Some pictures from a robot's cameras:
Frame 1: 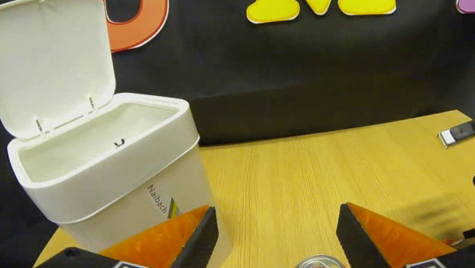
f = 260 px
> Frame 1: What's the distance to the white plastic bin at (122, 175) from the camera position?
20.0 cm.
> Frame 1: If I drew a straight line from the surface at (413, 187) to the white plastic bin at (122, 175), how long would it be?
48.9 cm.
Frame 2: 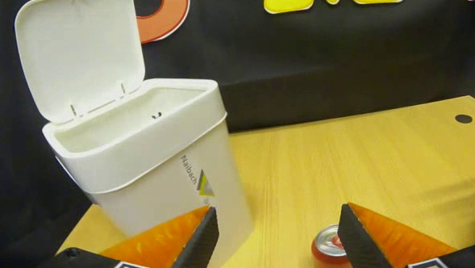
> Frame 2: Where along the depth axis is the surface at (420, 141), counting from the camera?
49.0 cm.
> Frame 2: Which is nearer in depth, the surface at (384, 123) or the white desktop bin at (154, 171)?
The white desktop bin at (154, 171).
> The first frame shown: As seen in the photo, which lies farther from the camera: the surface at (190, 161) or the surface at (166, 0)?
The surface at (166, 0).
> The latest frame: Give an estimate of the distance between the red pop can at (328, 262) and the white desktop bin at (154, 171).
21.2 cm.
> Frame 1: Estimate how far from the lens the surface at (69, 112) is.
30.8 cm.
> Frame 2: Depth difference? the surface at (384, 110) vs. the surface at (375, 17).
17.9 cm.
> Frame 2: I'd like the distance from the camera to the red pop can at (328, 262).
24.2 cm.
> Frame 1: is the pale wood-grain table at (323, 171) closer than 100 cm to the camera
Yes.
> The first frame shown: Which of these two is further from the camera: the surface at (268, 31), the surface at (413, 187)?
The surface at (268, 31).
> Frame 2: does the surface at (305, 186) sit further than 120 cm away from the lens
No.
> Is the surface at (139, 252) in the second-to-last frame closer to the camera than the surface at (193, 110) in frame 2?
Yes.
